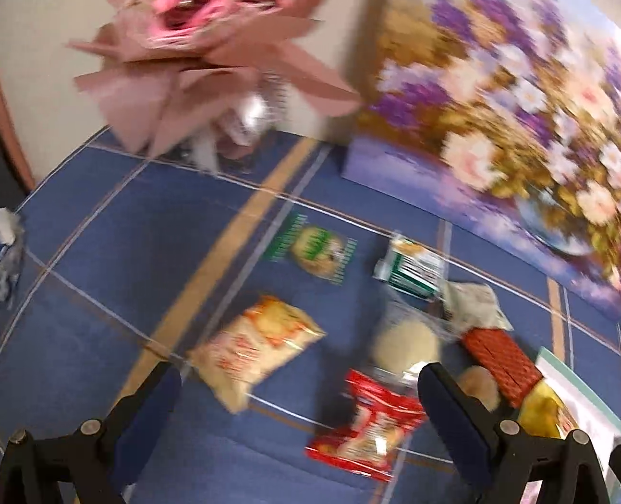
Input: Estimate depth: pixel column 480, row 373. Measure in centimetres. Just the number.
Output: 21.7
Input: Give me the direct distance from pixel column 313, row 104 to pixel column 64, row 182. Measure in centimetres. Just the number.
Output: 41.9
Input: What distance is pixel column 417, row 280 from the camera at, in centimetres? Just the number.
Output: 27.6
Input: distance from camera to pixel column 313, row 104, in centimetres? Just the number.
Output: 24.2
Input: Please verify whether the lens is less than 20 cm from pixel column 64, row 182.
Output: no
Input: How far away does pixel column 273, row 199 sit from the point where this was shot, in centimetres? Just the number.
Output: 35.6
